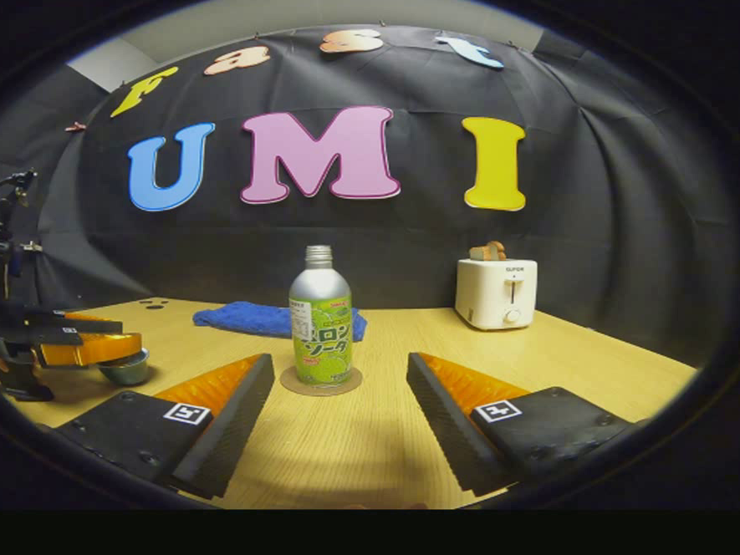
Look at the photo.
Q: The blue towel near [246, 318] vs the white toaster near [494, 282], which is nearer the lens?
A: It's the white toaster.
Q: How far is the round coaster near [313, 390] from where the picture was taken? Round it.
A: The camera is 27 centimeters from the round coaster near [313, 390].
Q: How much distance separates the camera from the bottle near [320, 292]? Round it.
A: It's roughly 25 centimeters from the lens.
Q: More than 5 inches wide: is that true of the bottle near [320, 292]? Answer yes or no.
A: no
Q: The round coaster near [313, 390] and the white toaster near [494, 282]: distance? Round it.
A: Best guess: 34 centimeters.
